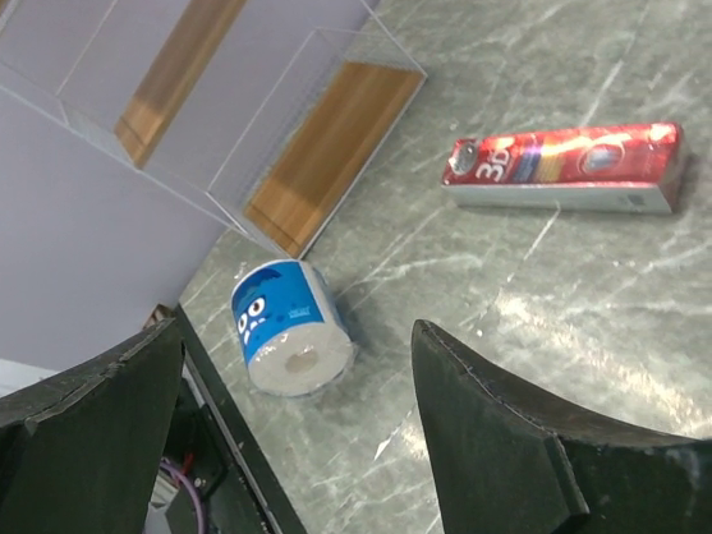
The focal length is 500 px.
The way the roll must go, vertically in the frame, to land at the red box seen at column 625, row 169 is up.
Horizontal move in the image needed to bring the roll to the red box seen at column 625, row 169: right.
